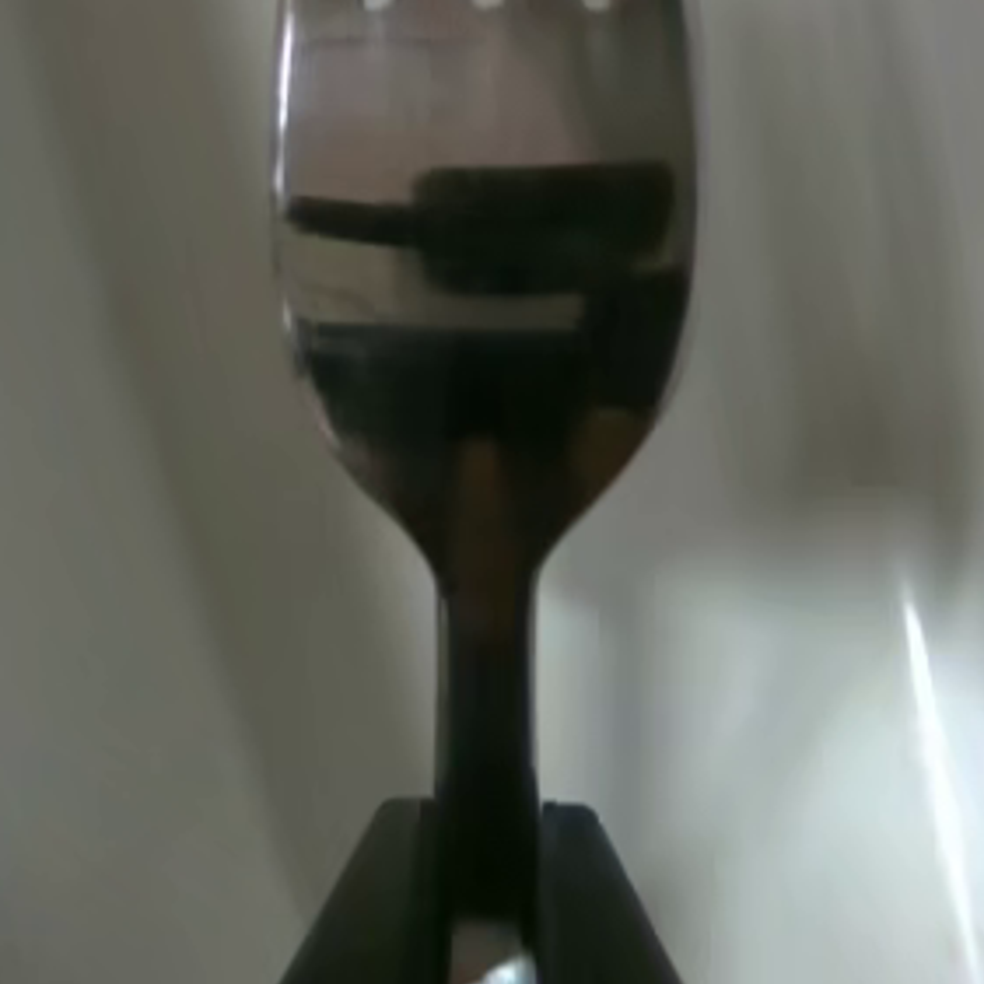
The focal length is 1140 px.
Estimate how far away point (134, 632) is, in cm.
11.8
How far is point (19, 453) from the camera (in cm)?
11.5
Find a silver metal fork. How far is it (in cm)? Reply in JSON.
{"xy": [481, 124], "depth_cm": 8.3}
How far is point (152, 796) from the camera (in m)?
0.122
